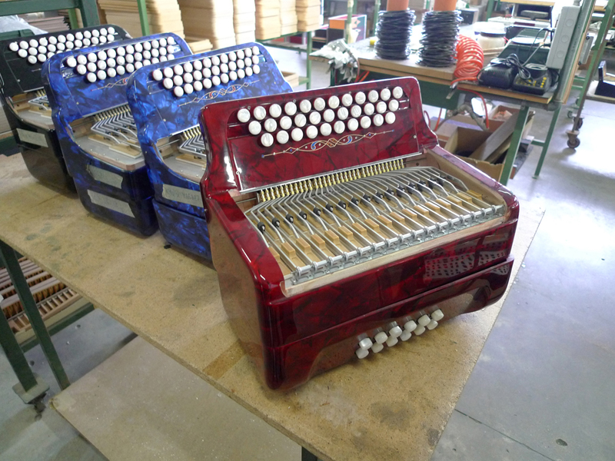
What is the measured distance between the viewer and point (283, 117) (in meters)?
1.02

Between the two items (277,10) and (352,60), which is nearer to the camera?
(352,60)

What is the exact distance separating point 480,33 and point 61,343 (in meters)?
3.30

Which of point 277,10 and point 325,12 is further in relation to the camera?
point 325,12

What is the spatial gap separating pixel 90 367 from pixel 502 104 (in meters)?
3.43

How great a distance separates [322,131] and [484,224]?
431 millimetres

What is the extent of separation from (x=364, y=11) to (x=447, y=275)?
6.61 meters

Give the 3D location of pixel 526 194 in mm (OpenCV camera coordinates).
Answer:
(1665, -272, 3307)

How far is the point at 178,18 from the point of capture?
275cm

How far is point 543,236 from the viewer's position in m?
2.88

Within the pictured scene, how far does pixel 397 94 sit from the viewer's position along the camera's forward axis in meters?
1.13

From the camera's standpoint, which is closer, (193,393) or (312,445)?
(312,445)

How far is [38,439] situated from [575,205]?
356 cm

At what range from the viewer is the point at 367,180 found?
113 centimetres

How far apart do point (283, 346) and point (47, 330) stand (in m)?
1.40

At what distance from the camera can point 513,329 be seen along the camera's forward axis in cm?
221

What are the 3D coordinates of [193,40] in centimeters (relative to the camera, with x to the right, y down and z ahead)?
(-78, -130, 296)

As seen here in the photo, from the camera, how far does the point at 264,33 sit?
11.3 feet

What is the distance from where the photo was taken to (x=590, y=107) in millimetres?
5152

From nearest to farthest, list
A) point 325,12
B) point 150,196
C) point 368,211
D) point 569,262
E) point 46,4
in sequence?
point 368,211, point 150,196, point 46,4, point 569,262, point 325,12

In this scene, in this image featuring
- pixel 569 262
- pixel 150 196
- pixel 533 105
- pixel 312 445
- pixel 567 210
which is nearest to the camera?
pixel 312 445

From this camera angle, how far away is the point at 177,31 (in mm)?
2779

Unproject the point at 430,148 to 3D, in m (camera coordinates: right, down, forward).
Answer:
(0.33, -0.22, 1.18)
